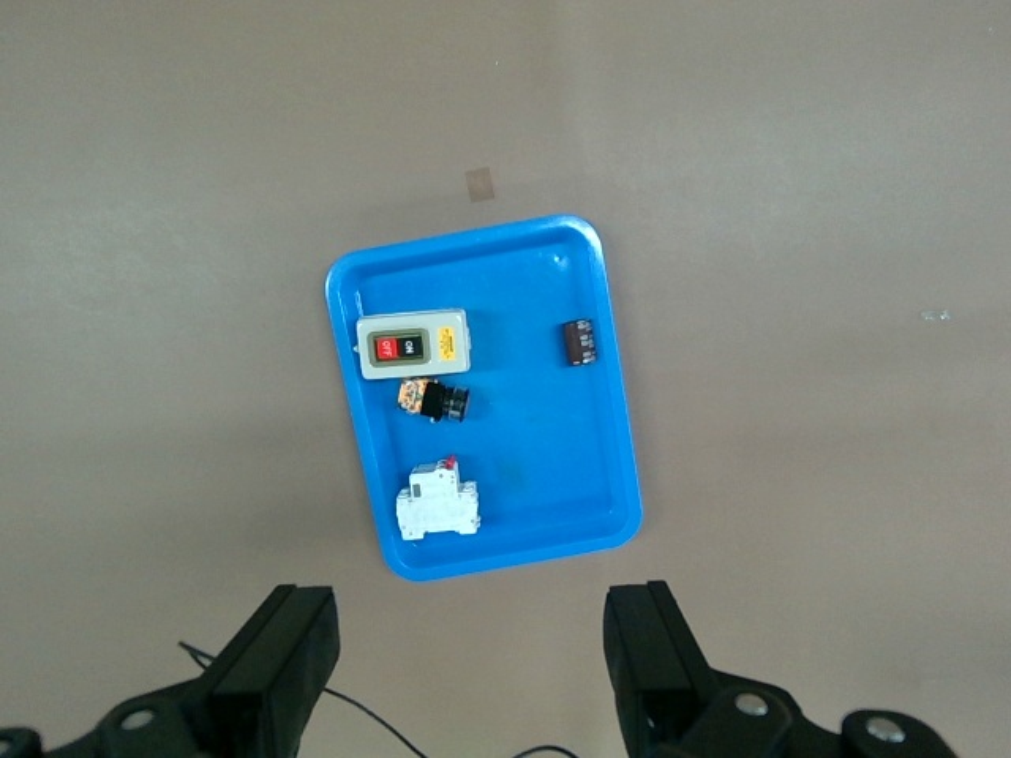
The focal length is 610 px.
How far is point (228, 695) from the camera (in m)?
0.155
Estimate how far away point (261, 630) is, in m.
0.185
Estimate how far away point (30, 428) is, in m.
0.621
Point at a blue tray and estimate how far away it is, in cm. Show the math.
Pixel: (542, 441)
Opposite edges: (457, 234), (516, 564)
Apparent span = sqrt((516 - 457)**2 + (564 - 234)**2) = 335 px
Physical span ~ 33.2 cm
Depth = focal length * physical span / apparent span = 610 * 33.2 / 335 = 60.5 cm
